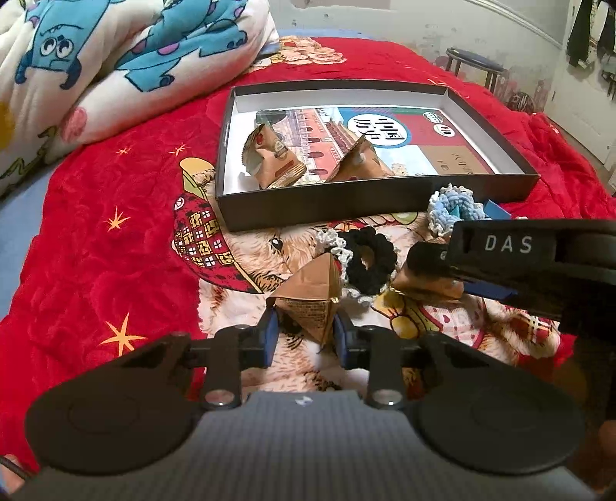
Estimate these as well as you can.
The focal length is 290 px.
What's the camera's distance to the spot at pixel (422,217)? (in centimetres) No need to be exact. 23 centimetres
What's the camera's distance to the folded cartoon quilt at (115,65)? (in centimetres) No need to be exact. 32 centimetres
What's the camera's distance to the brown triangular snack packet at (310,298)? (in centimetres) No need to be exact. 13 centimetres
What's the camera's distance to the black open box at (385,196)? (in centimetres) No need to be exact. 22 centimetres
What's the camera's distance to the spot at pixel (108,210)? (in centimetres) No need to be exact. 23 centimetres
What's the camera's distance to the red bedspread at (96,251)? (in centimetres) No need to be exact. 19 centimetres
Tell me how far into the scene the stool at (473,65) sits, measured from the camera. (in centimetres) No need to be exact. 95 centimetres
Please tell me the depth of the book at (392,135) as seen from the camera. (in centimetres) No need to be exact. 31 centimetres
